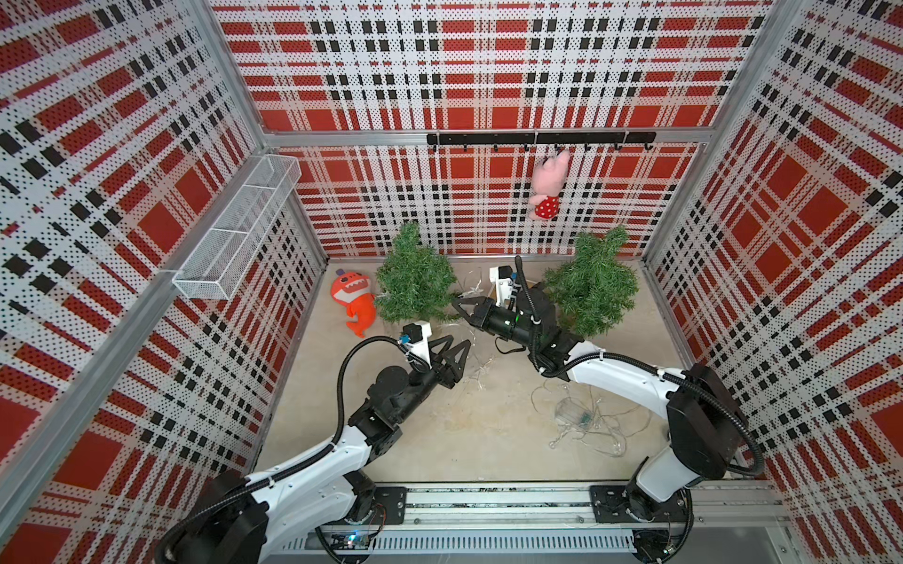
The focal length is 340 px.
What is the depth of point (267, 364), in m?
0.951
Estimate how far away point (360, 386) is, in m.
0.945
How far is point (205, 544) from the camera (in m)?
0.423
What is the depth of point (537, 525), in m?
0.729
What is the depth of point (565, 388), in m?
0.917
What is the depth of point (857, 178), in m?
0.597
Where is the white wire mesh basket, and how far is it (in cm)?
(217, 270), 69.5 cm
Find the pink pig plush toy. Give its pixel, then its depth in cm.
(550, 176), 91.8 cm
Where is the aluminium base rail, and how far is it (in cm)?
(503, 520), 73.9 cm
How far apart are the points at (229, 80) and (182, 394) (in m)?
0.693
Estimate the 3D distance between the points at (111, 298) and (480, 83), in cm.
83.1
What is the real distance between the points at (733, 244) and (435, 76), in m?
0.854
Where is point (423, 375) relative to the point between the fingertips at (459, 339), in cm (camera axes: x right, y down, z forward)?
-6.8, 5.8, -8.3
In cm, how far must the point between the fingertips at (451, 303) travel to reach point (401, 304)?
12.6
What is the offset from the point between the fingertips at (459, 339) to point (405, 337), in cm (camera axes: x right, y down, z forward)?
-9.9, -1.8, -10.5
